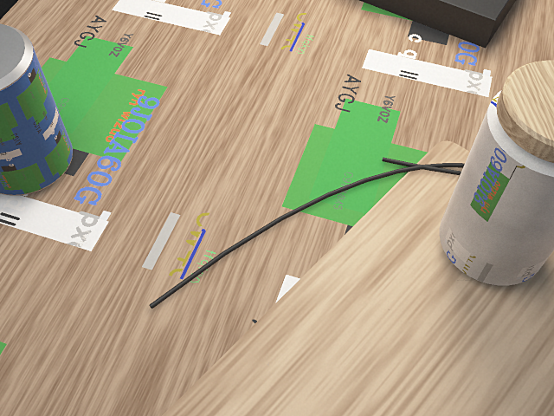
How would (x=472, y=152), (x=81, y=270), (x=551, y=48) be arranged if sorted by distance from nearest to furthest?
(x=472, y=152), (x=81, y=270), (x=551, y=48)

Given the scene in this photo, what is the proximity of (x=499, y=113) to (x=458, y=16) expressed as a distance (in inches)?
10.46

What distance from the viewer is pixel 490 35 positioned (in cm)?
56.6

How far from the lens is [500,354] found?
1.313 feet

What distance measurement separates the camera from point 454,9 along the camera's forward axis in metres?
0.564

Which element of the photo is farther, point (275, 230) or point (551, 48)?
point (551, 48)

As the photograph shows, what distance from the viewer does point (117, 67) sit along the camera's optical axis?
0.555m

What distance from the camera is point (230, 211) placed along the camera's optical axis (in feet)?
1.522

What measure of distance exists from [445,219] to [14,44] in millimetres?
319

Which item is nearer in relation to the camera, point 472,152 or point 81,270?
point 472,152

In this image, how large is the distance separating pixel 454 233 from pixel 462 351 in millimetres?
79

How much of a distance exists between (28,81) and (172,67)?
0.173 m

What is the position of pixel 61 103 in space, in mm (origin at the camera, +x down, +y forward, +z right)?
(-91, 527, -188)

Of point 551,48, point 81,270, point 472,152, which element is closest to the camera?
point 472,152

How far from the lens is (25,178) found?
0.451 m

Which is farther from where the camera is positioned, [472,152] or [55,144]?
[55,144]

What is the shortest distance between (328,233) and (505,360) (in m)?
0.148

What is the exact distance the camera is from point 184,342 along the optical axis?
0.402 metres

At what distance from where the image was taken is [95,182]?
1.568 feet

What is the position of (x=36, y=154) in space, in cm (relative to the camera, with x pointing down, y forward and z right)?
(-3.9, 44.2, -17.5)

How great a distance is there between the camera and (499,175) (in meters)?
0.348

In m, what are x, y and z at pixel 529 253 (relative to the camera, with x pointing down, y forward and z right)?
(0.029, 0.387, 0.161)

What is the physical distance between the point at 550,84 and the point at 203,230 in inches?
9.92
